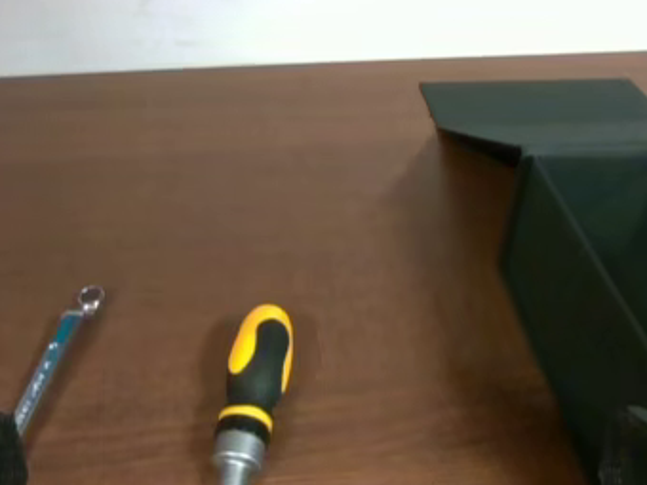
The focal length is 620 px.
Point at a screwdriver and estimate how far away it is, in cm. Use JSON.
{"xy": [263, 349], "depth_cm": 29.4}
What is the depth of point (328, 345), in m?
0.332
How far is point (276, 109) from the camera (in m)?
0.532
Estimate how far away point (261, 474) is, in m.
0.274
